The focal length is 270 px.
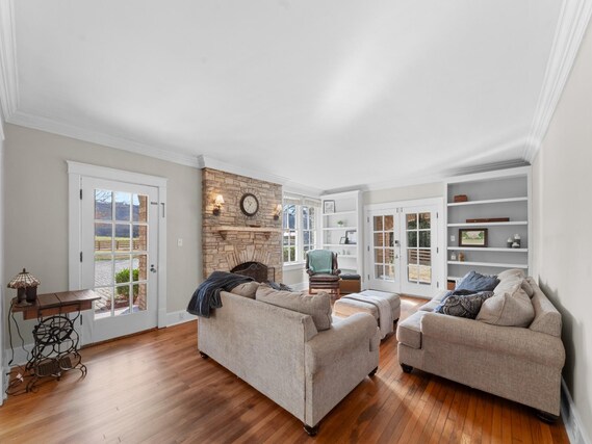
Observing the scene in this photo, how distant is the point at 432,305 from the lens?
126 inches

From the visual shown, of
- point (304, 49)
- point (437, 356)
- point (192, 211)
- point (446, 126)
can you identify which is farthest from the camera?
point (192, 211)

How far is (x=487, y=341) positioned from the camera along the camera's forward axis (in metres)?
2.06

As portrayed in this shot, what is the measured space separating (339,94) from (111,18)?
63.3 inches

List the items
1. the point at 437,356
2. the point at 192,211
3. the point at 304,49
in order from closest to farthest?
the point at 304,49, the point at 437,356, the point at 192,211

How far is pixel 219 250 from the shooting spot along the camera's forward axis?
4240 millimetres

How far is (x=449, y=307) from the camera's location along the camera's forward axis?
2373 millimetres

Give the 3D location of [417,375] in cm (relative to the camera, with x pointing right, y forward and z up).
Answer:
(112, 251, -143)

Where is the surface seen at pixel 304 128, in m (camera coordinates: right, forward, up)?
(0.09, 2.99, 1.04)

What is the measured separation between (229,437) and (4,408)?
70.5 inches

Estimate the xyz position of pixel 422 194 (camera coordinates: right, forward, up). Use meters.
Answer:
(2.52, 5.40, 0.54)

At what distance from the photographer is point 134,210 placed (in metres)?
3.48

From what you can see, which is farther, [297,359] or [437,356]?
[437,356]

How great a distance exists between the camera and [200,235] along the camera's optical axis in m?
4.17

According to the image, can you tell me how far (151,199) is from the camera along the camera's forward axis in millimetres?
3614

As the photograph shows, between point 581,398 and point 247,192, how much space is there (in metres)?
4.33

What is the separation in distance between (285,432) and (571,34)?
3013 millimetres

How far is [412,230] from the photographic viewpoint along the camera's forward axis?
5.53 m

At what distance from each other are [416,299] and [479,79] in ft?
13.9

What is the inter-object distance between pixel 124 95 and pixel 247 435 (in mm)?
2783

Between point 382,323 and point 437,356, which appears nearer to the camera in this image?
point 437,356

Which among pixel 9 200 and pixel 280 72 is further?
pixel 9 200

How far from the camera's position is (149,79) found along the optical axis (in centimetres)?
205
